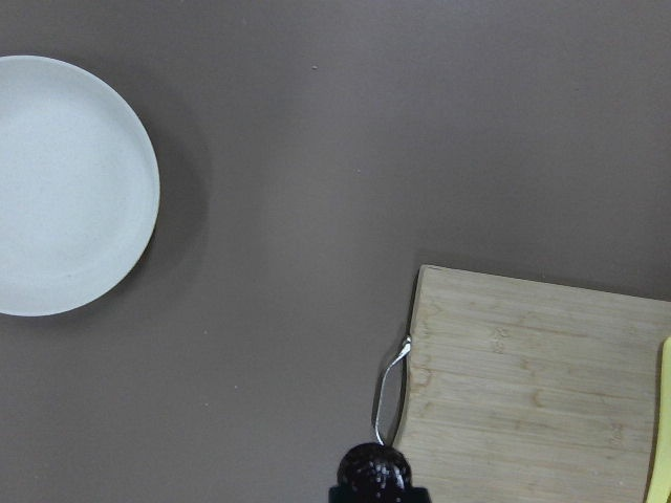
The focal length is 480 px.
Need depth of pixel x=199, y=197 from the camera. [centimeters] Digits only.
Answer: 40.1
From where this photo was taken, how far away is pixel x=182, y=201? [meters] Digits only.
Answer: 0.400
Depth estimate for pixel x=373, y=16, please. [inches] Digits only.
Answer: 15.8
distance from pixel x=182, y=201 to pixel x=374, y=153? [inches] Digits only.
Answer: 6.5
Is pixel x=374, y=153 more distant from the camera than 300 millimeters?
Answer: Yes.
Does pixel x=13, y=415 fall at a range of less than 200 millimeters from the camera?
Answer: No.
